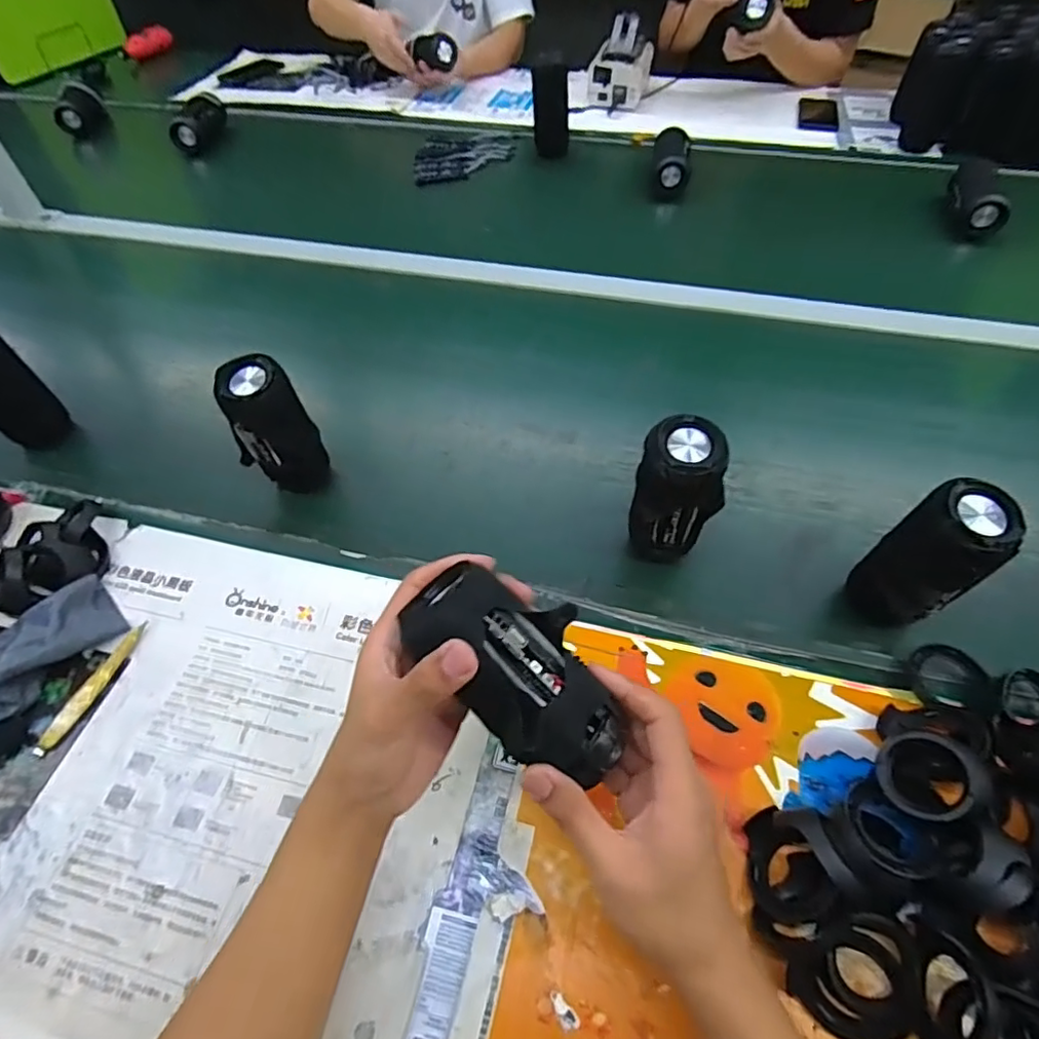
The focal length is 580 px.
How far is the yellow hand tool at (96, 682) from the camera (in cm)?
49.1
